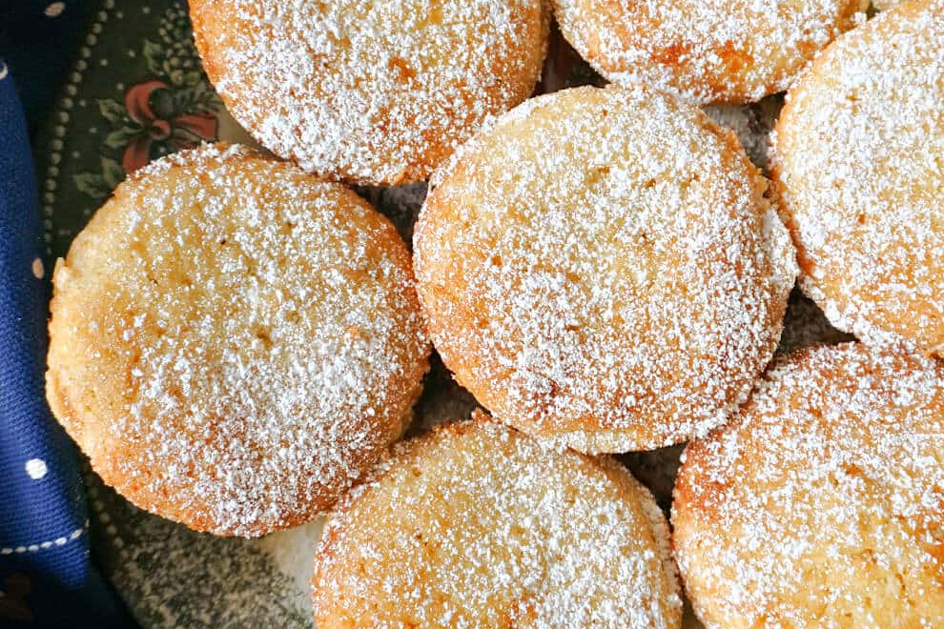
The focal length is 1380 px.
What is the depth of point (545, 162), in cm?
24.4
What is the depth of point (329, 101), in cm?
25.2
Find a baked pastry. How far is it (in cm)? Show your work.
Position in the image: (234, 341)
Endpoints: (210, 146), (257, 534)
Size in pixels = √((257 - 210)² + (534 - 146)²) = 391 px
Actual size ≈ 7.1 cm
Distance = focal length · actual size / size in pixels = 1380 · 7.1 / 391 = 25.1 cm
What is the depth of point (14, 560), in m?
0.258
